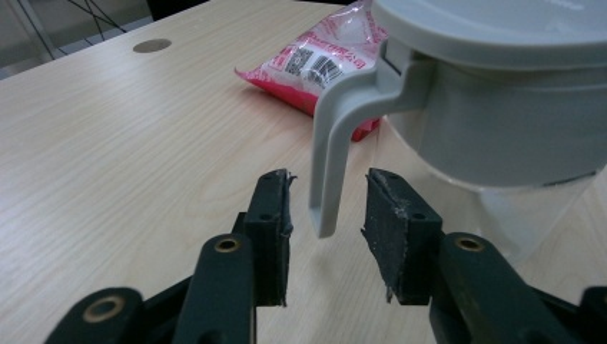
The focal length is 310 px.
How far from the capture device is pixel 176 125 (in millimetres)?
260

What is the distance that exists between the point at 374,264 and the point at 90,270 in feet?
0.483

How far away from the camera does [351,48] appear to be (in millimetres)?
232

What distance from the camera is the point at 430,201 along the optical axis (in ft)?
0.623

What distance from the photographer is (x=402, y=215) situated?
0.078 m

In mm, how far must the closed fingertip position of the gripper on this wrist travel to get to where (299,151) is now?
119

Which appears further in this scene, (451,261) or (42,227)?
(42,227)

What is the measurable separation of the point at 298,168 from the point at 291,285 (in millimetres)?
86

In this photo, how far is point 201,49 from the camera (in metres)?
0.387

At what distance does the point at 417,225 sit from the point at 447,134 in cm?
4.1

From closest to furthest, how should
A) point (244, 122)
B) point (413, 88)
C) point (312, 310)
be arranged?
1. point (413, 88)
2. point (312, 310)
3. point (244, 122)

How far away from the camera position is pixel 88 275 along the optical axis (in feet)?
0.520

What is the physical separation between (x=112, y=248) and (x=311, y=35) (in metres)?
0.202

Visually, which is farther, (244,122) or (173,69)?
(173,69)

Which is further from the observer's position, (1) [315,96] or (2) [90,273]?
(1) [315,96]

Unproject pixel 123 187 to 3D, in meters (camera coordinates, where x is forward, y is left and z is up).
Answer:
(0.206, 0.120, -0.010)

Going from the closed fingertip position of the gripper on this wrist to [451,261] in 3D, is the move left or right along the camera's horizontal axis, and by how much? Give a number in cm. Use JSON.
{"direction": "right", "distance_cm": 2.1}

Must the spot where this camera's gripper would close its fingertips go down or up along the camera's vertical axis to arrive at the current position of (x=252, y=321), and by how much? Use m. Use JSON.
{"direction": "down", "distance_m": 0.019}

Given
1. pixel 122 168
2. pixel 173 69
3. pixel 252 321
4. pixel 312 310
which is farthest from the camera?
pixel 173 69

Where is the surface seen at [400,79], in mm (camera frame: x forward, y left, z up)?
(97, -30, 29)

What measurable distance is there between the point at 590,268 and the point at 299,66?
0.688ft

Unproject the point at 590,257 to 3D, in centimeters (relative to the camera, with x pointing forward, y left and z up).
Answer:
(15.9, -14.8, -4.4)

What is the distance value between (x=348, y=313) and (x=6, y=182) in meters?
0.242

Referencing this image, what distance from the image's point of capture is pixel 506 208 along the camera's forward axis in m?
0.185

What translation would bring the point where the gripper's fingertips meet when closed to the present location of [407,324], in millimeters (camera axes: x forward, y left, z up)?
(24, -36, -60)

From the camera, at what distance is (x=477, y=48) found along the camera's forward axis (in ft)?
0.243

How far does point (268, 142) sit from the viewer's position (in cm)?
23.9
